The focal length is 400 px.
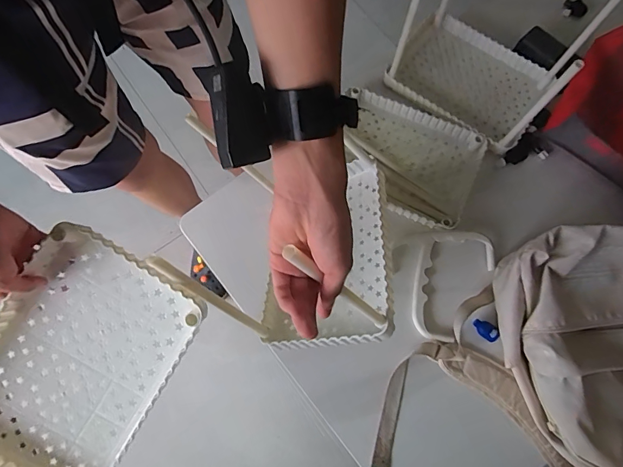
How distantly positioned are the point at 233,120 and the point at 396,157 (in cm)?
53.5

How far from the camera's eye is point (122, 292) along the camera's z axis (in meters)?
0.478

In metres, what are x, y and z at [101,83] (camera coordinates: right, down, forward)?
(-0.282, -0.201, 0.539)

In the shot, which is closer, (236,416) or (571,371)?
(571,371)

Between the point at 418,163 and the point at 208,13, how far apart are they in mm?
448

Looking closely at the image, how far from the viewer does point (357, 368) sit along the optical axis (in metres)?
0.674

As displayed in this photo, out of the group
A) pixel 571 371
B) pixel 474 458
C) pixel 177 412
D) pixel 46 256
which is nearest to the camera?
pixel 46 256

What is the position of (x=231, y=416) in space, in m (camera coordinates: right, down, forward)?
(-0.207, 0.476, 1.050)

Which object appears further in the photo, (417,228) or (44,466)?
(417,228)

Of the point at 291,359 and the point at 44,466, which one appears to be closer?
the point at 44,466

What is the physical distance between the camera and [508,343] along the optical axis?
0.654 metres

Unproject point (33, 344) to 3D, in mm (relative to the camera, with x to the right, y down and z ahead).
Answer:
(-329, 131, 477)

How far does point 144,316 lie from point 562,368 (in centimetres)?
59.1

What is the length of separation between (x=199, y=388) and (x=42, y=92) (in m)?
0.814

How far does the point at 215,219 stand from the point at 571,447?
0.665 meters

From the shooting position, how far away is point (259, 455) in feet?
3.420

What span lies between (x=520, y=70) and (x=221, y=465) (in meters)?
1.147

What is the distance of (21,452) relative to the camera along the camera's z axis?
483 mm

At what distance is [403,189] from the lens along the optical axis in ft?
2.432

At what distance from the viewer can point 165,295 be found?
1.574 feet

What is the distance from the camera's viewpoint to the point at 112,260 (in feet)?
1.574

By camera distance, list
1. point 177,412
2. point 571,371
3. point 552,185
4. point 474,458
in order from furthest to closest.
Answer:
point 177,412
point 552,185
point 474,458
point 571,371

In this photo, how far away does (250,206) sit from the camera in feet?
2.463
